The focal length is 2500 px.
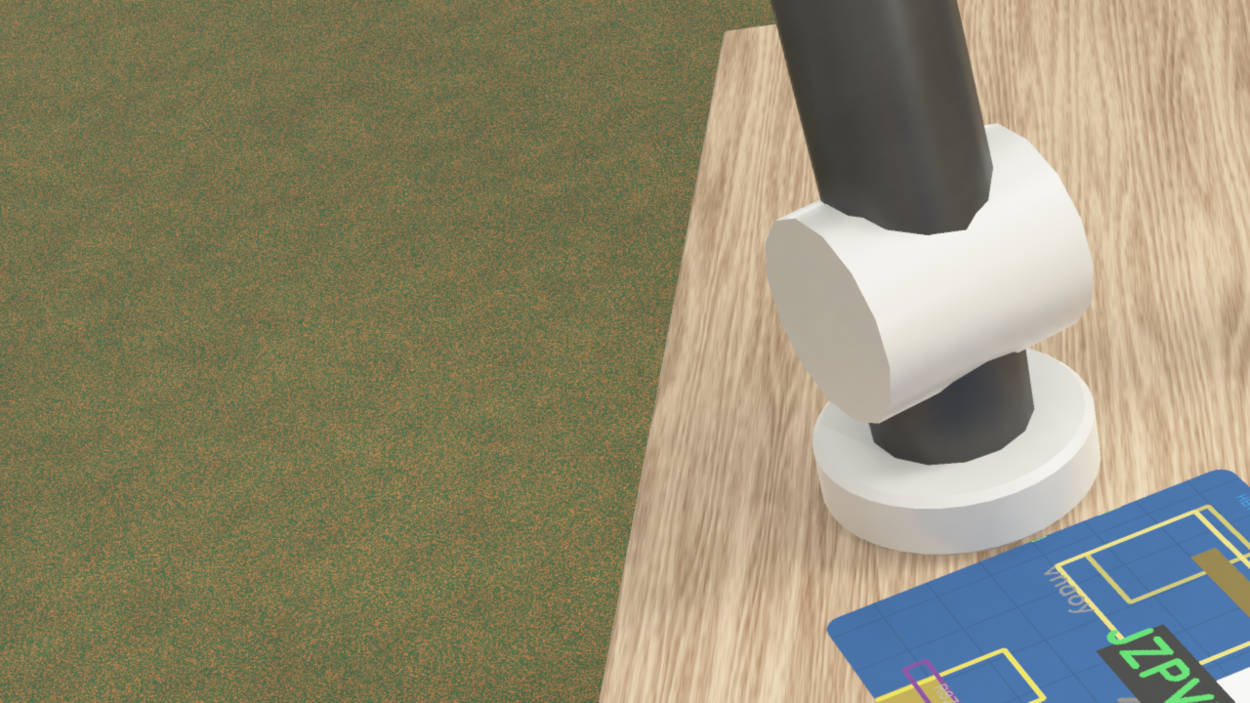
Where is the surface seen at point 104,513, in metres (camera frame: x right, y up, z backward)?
(-0.530, -0.164, -2.537)

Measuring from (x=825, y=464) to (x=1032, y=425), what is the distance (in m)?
0.100

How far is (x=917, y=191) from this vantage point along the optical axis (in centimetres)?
110.7

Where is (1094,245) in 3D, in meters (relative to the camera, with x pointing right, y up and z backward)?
(0.260, 0.059, -1.381)

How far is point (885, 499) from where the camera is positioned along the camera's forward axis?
1170mm

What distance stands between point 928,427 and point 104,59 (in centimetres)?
255.2

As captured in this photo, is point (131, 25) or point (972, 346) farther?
point (131, 25)

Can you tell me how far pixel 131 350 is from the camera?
2807 millimetres

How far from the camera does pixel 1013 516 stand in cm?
116.3

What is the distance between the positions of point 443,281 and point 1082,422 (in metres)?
1.664

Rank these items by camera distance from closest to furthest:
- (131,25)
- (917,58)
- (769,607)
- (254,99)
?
(917,58) → (769,607) → (254,99) → (131,25)

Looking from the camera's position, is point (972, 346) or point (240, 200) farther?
point (240, 200)

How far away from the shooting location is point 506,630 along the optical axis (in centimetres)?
223.9

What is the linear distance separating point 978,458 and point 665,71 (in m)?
1.986

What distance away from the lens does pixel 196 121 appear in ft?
10.772

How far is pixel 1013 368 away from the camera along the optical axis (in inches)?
46.00

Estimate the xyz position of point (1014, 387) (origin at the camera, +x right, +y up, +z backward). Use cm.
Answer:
(18.3, -1.7, -117.3)

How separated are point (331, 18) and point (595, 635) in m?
1.509

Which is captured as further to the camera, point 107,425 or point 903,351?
point 107,425

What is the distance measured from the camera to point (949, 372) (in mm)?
1135

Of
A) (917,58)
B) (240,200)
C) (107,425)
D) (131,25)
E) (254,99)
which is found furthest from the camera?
(131,25)

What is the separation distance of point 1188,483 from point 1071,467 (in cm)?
6.1

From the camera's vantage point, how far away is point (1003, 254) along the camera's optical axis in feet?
3.686
